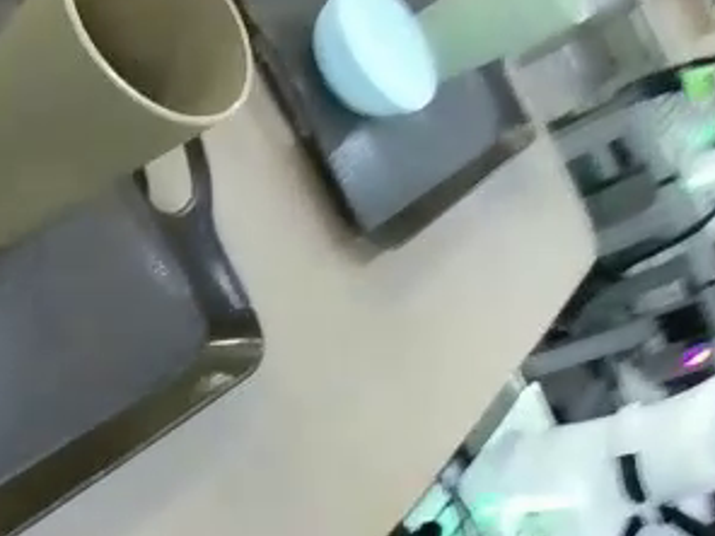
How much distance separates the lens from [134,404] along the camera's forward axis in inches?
17.66

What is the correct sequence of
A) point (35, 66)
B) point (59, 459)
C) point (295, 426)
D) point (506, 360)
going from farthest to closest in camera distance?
point (506, 360) → point (295, 426) → point (59, 459) → point (35, 66)

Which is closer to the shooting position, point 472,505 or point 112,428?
point 112,428

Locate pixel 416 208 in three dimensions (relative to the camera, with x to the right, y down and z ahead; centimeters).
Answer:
(5.0, -4.9, 73.4)

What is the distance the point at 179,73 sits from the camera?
35.0 centimetres

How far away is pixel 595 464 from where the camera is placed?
90.9cm

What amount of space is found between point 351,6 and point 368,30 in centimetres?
2.4

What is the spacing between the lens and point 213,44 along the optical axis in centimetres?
34.1

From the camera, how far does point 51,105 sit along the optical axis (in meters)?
0.300

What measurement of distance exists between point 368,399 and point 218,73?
13.53 inches

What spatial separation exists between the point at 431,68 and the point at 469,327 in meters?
0.228

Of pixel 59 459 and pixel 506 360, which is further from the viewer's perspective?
pixel 506 360

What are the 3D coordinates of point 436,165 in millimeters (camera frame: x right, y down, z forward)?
(72, -92, 784)

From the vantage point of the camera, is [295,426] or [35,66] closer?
[35,66]

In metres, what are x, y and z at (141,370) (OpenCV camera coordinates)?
(-0.117, 0.056, 0.463)

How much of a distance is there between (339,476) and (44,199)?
0.308 metres

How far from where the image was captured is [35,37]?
0.291 metres

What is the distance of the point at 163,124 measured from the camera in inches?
11.83

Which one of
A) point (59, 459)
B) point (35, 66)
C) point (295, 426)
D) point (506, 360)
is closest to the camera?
point (35, 66)

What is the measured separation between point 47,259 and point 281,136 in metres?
0.244

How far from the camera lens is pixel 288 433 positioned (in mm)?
550

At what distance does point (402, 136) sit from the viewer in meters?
0.753

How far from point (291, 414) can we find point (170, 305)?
11.3 cm
